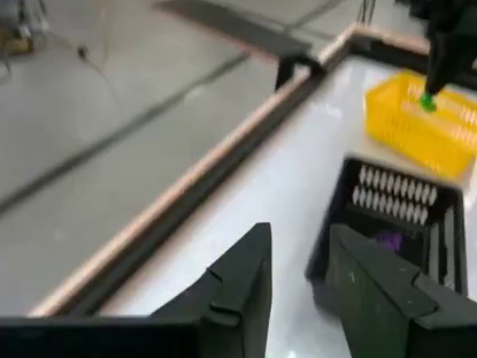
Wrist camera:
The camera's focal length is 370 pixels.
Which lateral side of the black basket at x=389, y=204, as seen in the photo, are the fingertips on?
Left.
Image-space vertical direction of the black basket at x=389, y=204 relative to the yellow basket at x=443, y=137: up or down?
Down.
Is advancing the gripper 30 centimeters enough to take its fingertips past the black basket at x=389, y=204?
Yes.
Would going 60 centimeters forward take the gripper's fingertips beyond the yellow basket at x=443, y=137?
Yes.
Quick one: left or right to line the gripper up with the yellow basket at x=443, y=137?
Right.
